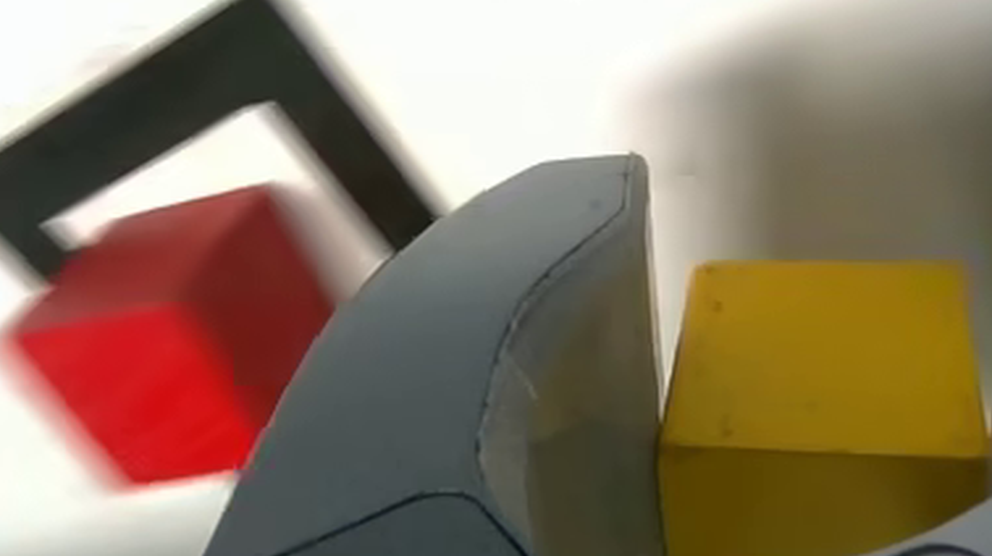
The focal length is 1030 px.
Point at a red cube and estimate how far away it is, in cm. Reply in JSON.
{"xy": [171, 331], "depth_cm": 17.5}
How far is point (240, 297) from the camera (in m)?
0.19
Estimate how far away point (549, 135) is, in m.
0.19
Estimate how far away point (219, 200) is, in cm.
20.4
